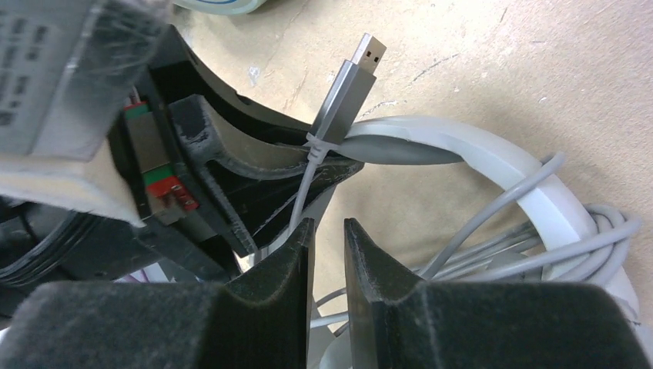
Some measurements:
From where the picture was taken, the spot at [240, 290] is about 3 in away.
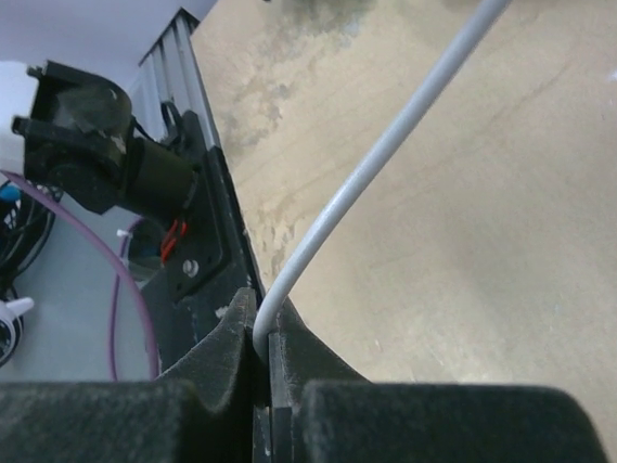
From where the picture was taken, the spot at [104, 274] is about 20 in away.
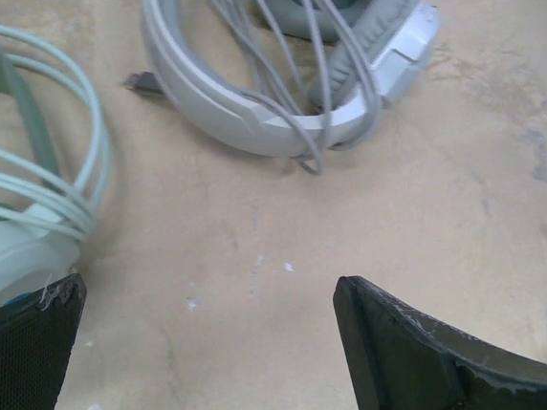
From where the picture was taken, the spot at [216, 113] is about 9 in away.
